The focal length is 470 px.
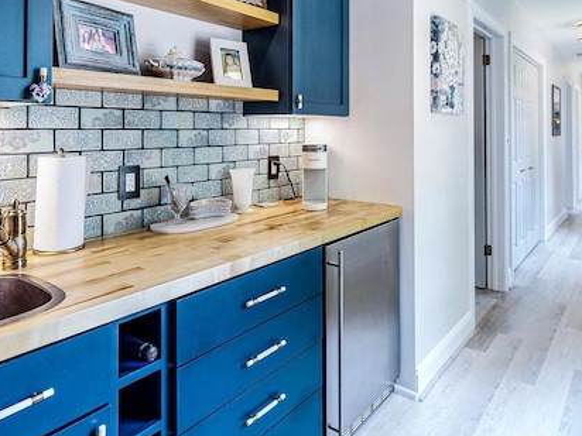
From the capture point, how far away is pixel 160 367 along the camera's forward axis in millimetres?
1193

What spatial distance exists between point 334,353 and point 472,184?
1.75m

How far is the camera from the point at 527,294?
148 inches

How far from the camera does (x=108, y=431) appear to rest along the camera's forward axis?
1.09 meters

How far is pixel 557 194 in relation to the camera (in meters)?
6.52

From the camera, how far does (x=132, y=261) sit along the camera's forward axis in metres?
1.38

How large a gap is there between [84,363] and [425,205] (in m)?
1.81

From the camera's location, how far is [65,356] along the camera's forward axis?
3.27ft

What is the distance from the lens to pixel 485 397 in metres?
2.31

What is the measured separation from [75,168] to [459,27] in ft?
7.59

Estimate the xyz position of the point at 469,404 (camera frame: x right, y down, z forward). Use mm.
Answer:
(874, 907, 2261)

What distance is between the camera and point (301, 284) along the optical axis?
5.42 feet

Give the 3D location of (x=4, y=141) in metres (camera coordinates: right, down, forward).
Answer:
(-0.87, -0.23, 1.47)

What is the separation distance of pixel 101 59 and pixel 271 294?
0.96m

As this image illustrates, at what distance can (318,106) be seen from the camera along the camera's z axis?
2225mm

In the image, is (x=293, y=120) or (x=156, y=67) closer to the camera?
(x=156, y=67)

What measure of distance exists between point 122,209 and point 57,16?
2.26 feet

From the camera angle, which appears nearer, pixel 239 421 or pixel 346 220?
pixel 239 421

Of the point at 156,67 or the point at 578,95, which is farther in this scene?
the point at 578,95

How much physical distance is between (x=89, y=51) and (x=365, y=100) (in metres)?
1.34

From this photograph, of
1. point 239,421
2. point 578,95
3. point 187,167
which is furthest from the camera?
point 578,95

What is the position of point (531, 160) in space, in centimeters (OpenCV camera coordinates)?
(262, -63, 494)

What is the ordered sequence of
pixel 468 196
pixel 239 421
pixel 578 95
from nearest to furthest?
pixel 239 421 < pixel 468 196 < pixel 578 95
